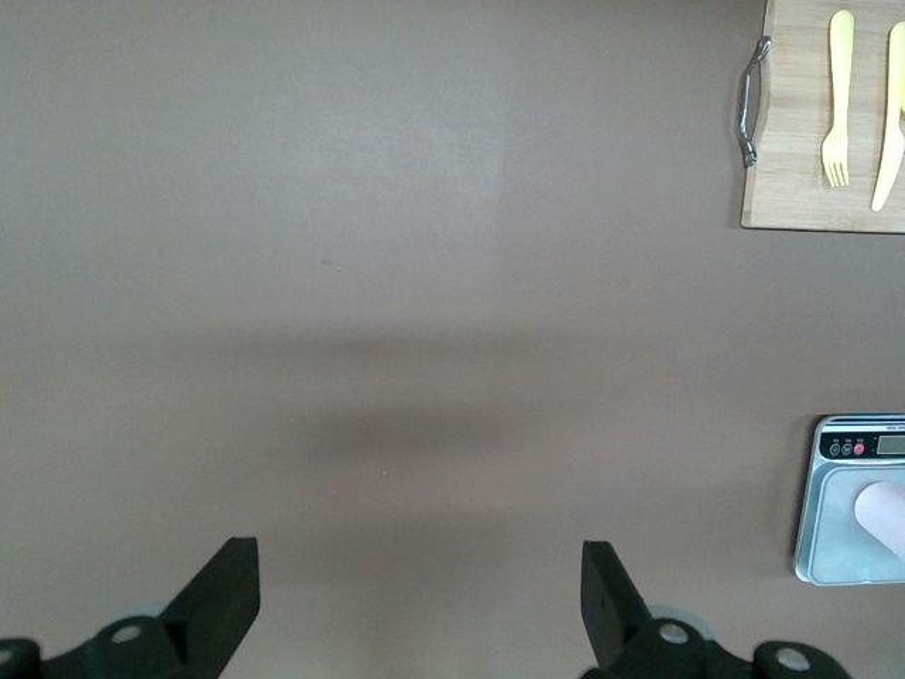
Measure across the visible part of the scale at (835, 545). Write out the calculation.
Actual span: about 19.8 cm
Edges: (849, 415), (849, 584)
Span in the image = 584 - 415 = 169 px
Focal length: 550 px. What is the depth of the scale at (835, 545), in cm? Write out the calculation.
Depth = focal length * actual span / span in the image = 550 * 19.8 / 169 = 64.4 cm
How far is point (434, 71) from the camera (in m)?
0.50
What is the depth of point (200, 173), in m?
0.50
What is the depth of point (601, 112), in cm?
52.4
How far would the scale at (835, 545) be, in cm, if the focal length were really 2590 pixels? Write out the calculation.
Depth = focal length * actual span / span in the image = 2590 * 19.8 / 169 = 303.4 cm
